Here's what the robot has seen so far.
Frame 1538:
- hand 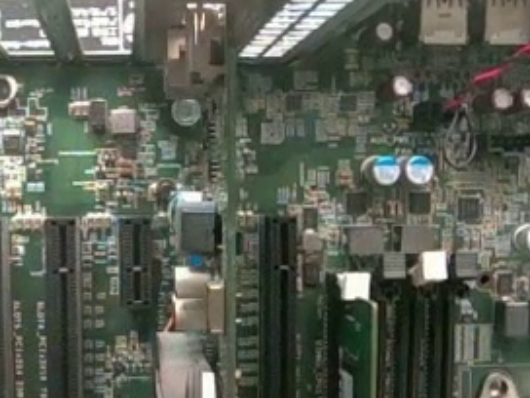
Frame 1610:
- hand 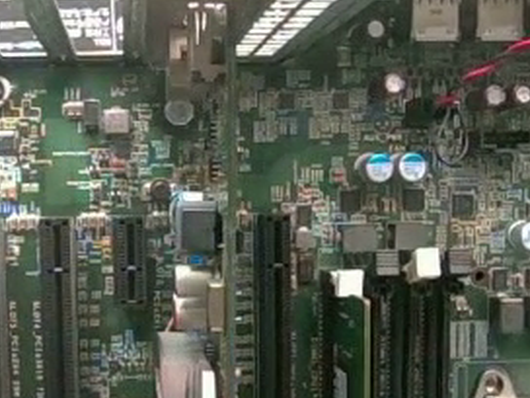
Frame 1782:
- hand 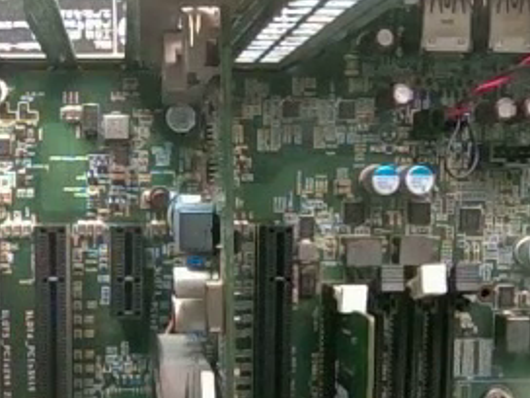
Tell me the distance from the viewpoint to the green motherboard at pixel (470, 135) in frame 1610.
0.234 m
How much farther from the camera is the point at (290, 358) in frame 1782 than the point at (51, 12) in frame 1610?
0.062 m
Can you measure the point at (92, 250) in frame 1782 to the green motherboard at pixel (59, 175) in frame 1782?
0.023 m
